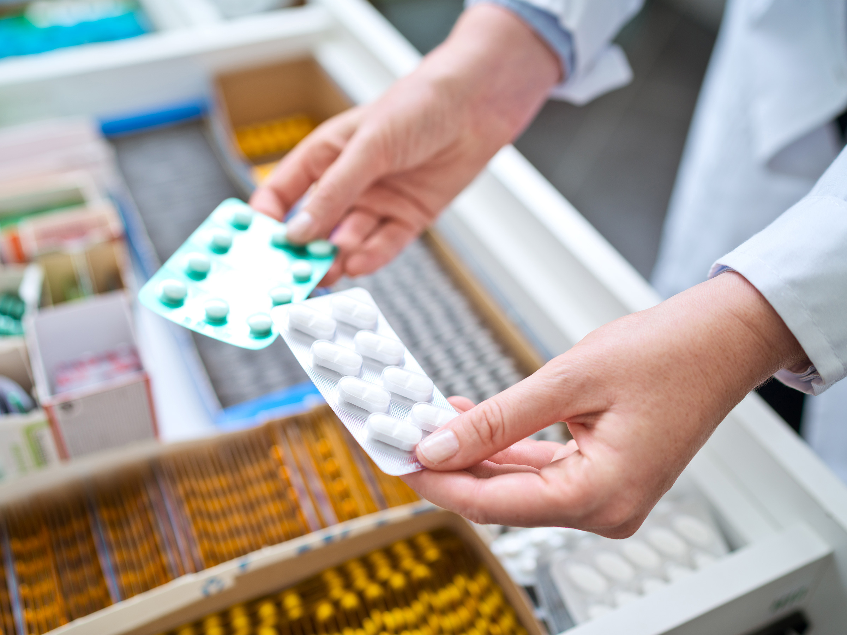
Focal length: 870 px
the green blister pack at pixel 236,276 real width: 5.5 cm.
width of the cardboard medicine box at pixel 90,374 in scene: 4.7 cm.
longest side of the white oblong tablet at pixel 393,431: 1.8 cm.
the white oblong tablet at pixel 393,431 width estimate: 0.8 cm.
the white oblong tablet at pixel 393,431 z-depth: 27.3 cm.
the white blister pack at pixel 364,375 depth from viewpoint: 29.2 cm.
